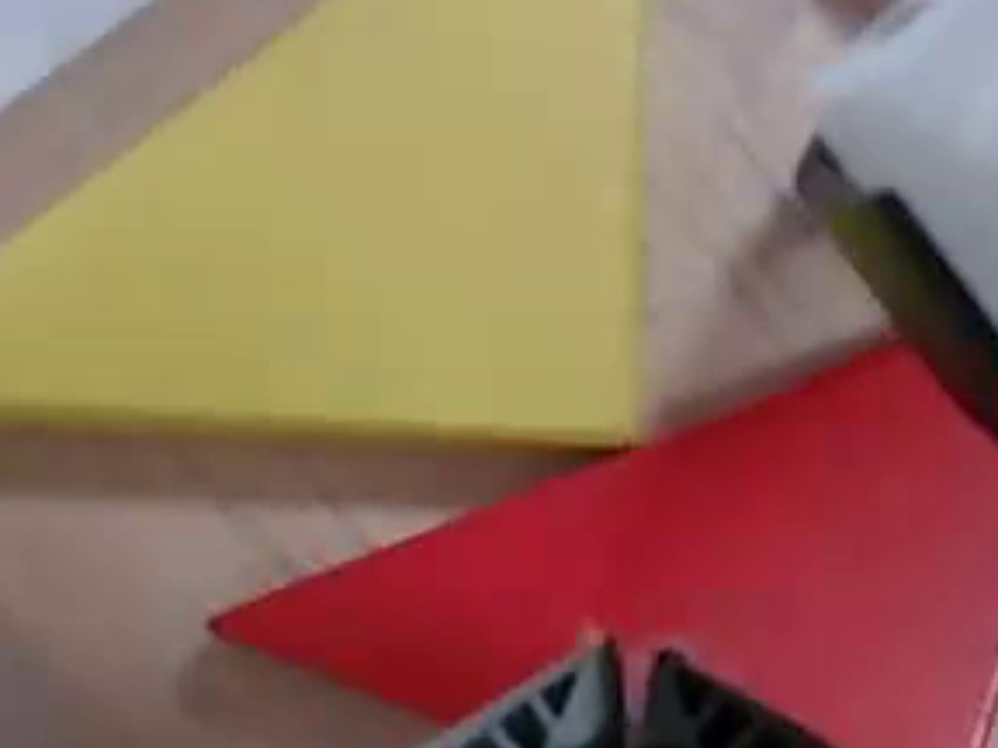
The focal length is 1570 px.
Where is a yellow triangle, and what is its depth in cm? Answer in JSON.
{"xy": [379, 233], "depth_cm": 14.4}
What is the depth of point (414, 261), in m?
0.14
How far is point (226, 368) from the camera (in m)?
0.14
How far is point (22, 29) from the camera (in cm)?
14.1
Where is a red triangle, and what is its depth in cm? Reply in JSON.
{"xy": [826, 541], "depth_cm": 14.9}
